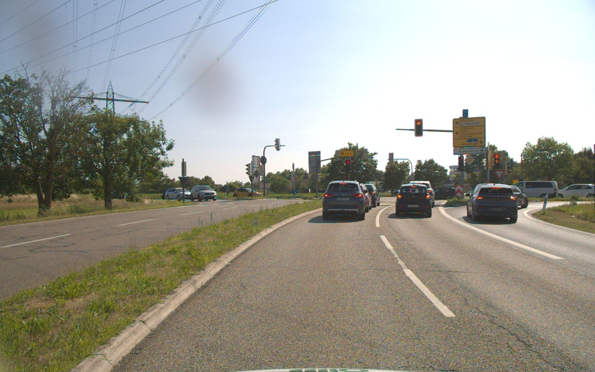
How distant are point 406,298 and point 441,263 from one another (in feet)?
10.3

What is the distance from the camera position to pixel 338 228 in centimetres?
1678

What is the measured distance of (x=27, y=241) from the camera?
12.4 metres

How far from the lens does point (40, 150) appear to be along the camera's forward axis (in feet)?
73.5

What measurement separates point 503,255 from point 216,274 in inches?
246

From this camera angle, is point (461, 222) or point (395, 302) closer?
point (395, 302)

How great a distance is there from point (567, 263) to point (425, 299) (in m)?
4.63

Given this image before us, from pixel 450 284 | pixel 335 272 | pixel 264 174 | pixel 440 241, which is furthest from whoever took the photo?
pixel 264 174

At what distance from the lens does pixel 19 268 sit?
28.1ft

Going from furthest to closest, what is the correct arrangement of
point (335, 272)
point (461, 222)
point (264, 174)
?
point (264, 174) > point (461, 222) > point (335, 272)

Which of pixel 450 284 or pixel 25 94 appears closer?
pixel 450 284

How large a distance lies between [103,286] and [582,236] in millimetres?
13828

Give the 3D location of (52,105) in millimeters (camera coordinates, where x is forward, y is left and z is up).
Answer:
(21515, 10757, 3177)

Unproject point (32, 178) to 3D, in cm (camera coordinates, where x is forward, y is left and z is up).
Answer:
(2362, 1275, 19)

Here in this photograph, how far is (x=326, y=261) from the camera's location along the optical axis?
959 cm

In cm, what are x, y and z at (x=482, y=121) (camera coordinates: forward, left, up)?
(3918, -1410, 459)

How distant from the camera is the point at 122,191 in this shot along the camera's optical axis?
28786 millimetres

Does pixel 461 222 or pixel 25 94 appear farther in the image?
pixel 25 94

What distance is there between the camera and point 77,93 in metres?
23.6

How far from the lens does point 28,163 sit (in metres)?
23.0

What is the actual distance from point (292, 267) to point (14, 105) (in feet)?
71.6

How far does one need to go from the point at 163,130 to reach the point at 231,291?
83.8ft

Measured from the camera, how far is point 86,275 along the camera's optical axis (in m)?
6.96
